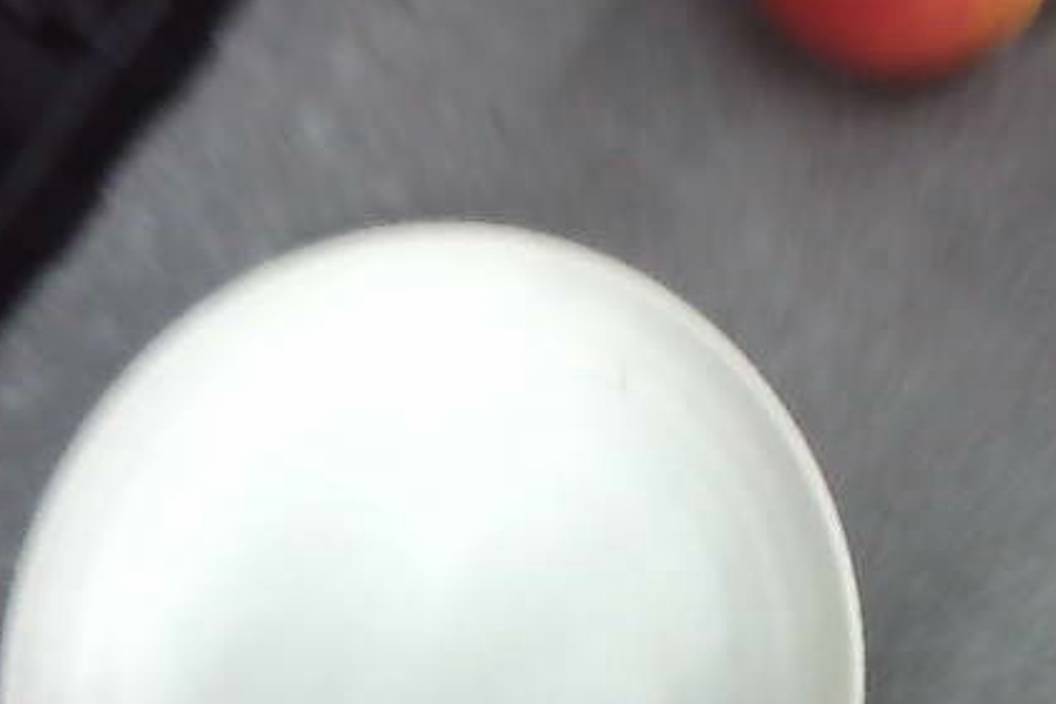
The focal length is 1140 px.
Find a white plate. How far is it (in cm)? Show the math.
Position in the image: (446, 536)
Opposite edges: (3, 668), (858, 668)
Apparent span = 858 - 3 = 855 px
Real span ~ 20.6 cm
Distance from the camera = focal length * real span / apparent span = 1140 * 20.6 / 855 = 27.5 cm
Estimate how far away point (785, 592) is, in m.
0.248
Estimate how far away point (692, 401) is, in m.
0.258
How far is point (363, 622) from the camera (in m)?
0.282
